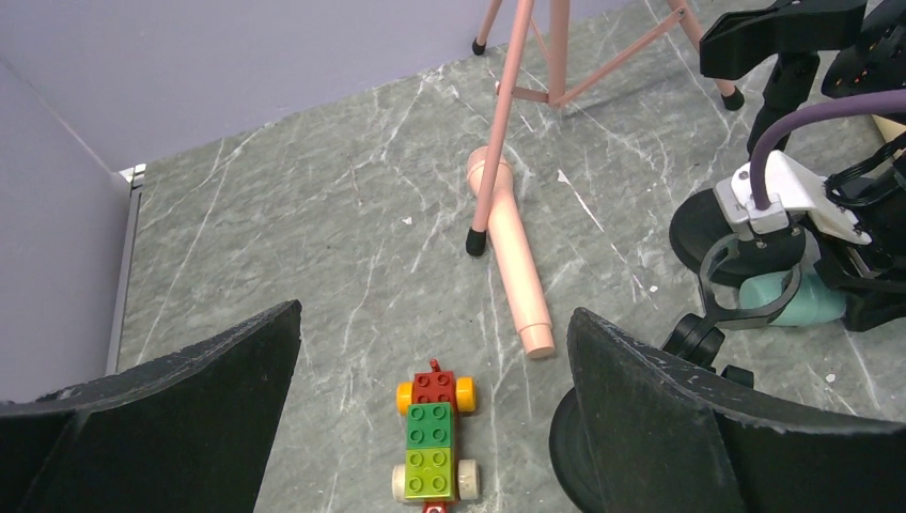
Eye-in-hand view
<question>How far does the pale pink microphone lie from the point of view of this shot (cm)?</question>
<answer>44.4 cm</answer>
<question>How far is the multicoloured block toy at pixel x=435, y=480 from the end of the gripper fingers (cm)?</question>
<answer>20.6 cm</answer>
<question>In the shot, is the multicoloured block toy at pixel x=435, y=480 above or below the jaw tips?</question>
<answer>below</answer>
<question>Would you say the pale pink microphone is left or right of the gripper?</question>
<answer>right</answer>
